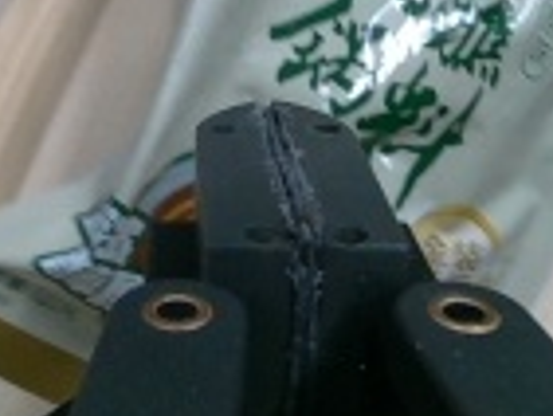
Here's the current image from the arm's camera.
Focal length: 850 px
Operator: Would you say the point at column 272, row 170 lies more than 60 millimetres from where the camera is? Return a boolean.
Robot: True
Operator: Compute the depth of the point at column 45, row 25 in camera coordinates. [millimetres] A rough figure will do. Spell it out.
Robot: Two hundred fifty-seven millimetres
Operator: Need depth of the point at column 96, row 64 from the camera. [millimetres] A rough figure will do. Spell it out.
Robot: Two hundred fifty-two millimetres
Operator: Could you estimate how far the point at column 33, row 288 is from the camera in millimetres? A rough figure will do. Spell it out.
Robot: One hundred forty-four millimetres
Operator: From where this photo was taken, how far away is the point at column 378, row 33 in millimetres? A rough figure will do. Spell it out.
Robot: One hundred sixty-eight millimetres
